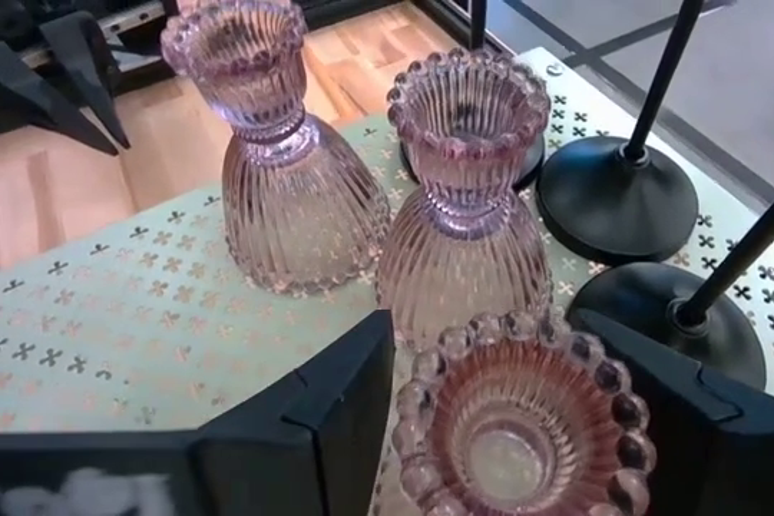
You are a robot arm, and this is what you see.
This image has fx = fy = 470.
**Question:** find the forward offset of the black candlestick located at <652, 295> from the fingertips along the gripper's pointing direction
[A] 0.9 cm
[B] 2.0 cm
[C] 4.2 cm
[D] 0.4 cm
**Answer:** [C]

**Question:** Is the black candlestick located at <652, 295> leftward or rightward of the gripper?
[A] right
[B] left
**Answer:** [A]

